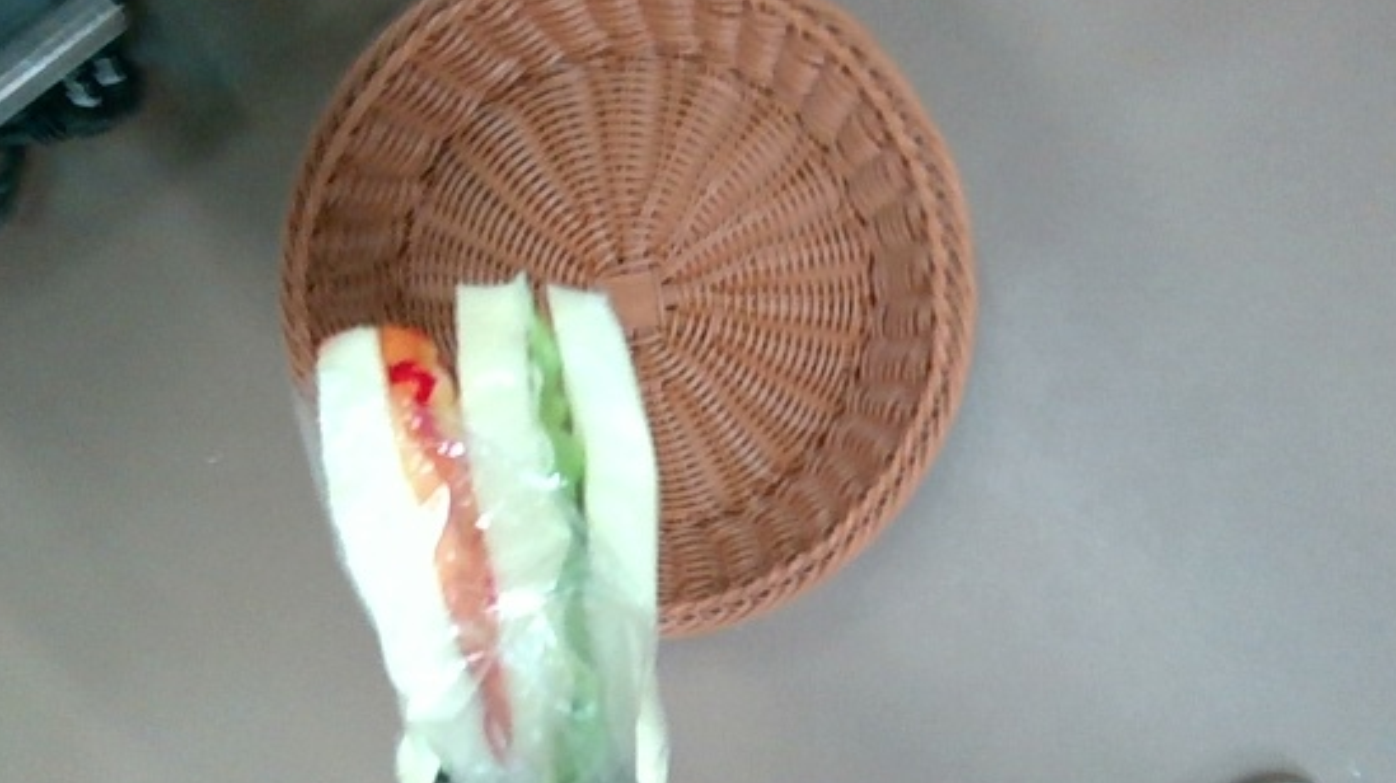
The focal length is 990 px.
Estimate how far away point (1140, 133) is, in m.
0.435
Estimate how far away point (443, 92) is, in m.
0.423
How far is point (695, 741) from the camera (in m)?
0.512
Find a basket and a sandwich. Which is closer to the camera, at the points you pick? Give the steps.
Basket: pixel (728, 128), depth ≈ 43.2 cm
Sandwich: pixel (497, 558), depth ≈ 15.0 cm
Depths: 15.0 < 43.2
Closer: sandwich
